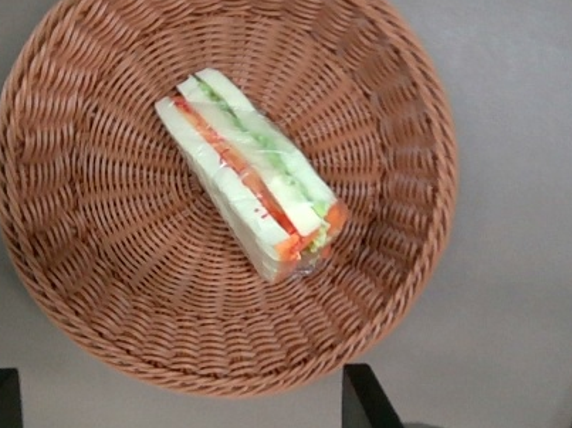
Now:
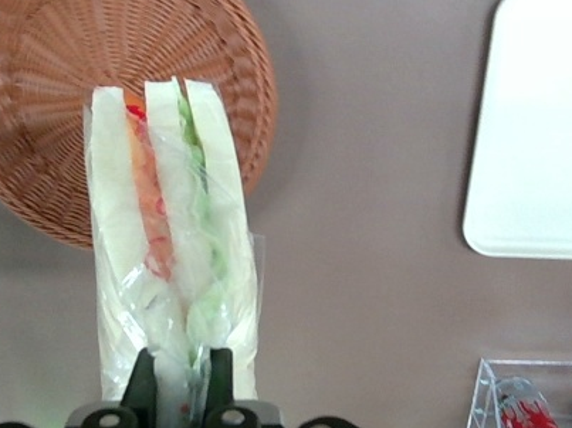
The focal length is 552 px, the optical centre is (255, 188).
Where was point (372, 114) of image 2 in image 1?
[517, 284]
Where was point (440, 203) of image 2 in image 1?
[557, 411]
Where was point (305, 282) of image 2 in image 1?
out of view
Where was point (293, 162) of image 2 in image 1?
[404, 315]
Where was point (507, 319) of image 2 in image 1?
out of view
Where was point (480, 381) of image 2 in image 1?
out of view
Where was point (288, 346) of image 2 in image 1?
out of view
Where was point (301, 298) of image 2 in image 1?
out of view
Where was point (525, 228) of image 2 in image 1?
out of view
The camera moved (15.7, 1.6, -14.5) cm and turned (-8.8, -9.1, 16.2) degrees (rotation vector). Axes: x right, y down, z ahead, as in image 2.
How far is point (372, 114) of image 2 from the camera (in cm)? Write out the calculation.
Match in image 1: (517, 284)
Lens distortion: small
Corrected for the turn = (517, 284) rotated by (8.8, 9.1, -16.2) degrees = (638, 108)
Shift in x = 638 - 372 = 266 px
Pixels from centre = 638 - 255 = 383 px
Depth = (focal length * move right - pixels from centre * move ahead) / shift = (552 * 15.7 - 383 * (-14.5)) / 266 = (8666.4 - (-5553.5)) / 266 = 14219.9 / 266 = 53.5 cm
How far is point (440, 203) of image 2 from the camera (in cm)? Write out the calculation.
Match in image 1: (557, 411)
Lens distortion: small
Corrected for the turn = (557, 411) rotated by (8.8, 9.1, -16.2) degrees = (711, 227)
Shift in x = 711 - 440 = 271 px
Pixels from centre = 711 - 255 = 456 px
Depth = (focal length * move right - pixels from centre * move ahead) / shift = (552 * 15.7 - 456 * (-14.5)) / 271 = (8666.4 - (-6612)) / 271 = 15278.4 / 271 = 56.4 cm
